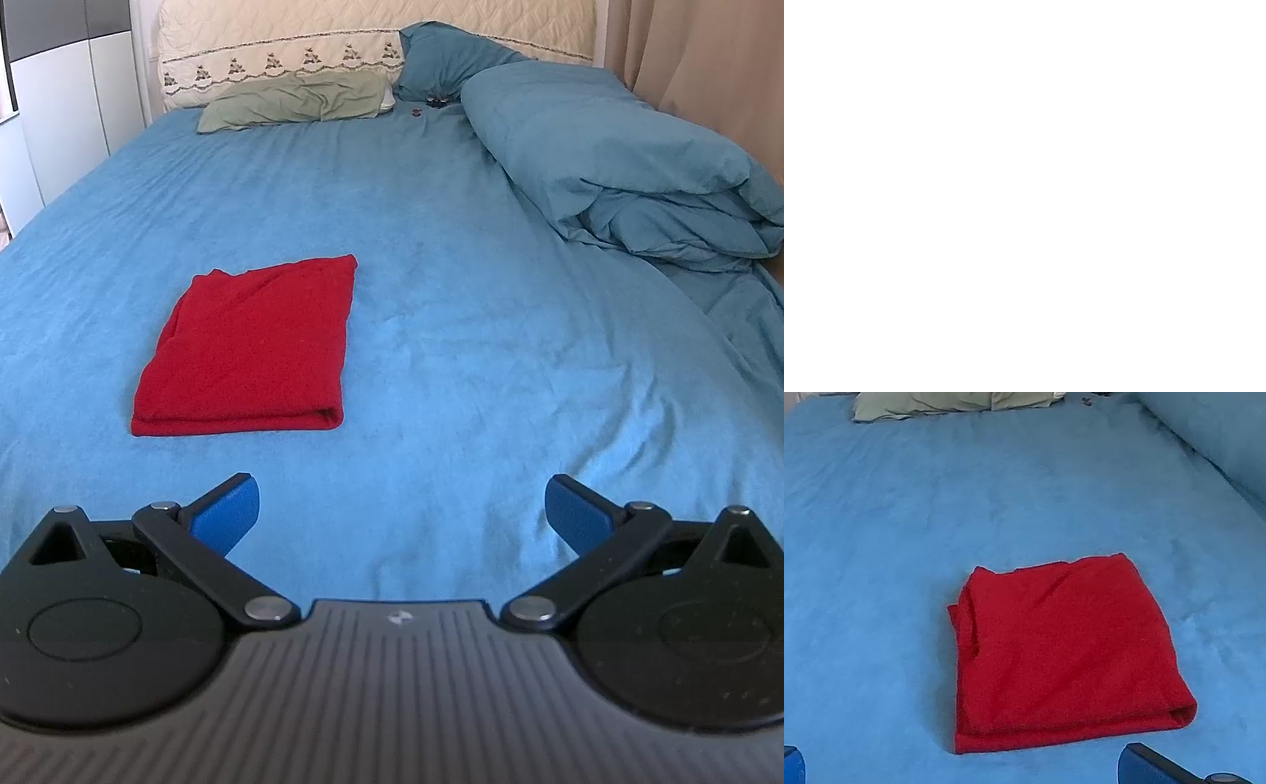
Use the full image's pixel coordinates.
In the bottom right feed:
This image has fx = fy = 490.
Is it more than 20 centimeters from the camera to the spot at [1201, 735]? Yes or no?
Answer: Yes.
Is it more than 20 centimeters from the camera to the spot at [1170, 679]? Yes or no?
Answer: Yes.
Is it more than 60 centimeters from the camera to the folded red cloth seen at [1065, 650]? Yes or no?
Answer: No.
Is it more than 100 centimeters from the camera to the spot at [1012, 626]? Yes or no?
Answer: No.
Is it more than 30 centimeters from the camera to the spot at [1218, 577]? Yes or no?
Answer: Yes.
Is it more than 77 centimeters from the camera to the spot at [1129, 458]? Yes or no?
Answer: Yes.
